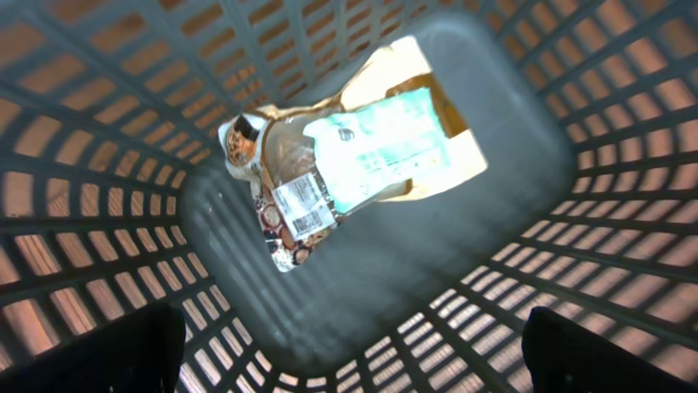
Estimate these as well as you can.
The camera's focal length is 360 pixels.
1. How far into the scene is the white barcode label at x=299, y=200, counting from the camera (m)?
Its depth is about 0.303 m.
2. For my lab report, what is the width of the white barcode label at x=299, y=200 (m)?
0.037 m or so.
